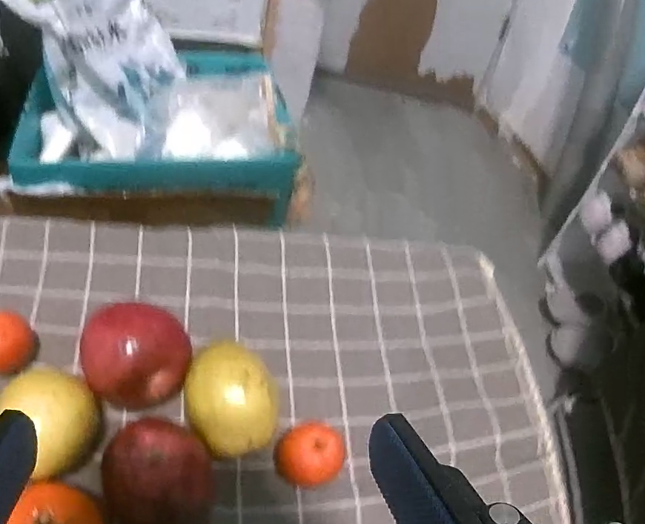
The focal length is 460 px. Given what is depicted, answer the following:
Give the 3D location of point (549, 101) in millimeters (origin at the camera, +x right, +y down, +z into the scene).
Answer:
(875, -586, 1481)

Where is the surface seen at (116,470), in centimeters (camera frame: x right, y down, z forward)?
(-10.9, 11.6, 21.6)

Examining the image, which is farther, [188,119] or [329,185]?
[329,185]

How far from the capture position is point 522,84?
156.9cm

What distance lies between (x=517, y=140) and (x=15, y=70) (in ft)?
5.494

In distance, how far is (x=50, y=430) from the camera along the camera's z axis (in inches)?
8.05

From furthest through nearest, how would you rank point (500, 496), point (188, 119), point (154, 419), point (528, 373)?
point (188, 119)
point (528, 373)
point (500, 496)
point (154, 419)

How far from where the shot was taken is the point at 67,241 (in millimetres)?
336

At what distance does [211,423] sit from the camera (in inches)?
10.16

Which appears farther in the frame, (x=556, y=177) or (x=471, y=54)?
(x=471, y=54)

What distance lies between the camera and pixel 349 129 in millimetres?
1395

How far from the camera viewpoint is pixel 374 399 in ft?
1.146

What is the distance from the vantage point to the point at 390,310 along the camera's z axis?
403 millimetres

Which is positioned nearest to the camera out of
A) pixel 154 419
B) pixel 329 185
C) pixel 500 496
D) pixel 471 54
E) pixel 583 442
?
pixel 154 419

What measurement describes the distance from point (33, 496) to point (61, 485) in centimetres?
1.9

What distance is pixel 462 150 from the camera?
152.4 centimetres

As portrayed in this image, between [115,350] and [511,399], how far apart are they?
31.4cm

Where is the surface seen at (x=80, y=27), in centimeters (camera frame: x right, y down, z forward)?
(-27.2, -29.6, 44.7)

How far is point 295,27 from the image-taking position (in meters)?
1.023

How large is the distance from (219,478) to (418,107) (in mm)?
1636

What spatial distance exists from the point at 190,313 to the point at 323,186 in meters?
0.847

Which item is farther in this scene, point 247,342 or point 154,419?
point 247,342

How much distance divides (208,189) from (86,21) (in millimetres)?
277
